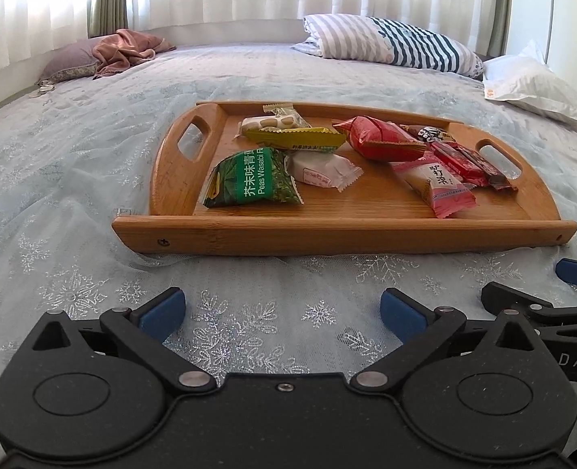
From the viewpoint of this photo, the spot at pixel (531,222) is 0.180 m away.
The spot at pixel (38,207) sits 0.194 m from the camera.
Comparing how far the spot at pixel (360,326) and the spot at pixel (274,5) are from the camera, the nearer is the spot at pixel (360,326).
